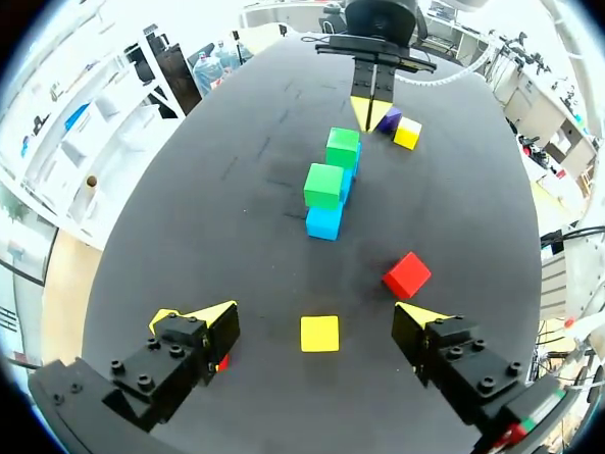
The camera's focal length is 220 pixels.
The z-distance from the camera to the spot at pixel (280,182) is 26 cm.
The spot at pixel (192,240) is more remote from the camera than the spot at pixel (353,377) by 8 cm.
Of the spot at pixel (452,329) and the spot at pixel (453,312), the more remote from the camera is the spot at pixel (453,312).
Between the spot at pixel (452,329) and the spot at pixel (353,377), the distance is 15 cm.
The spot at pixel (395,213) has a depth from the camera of 23 cm.
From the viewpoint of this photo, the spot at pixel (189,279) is 22 cm away.
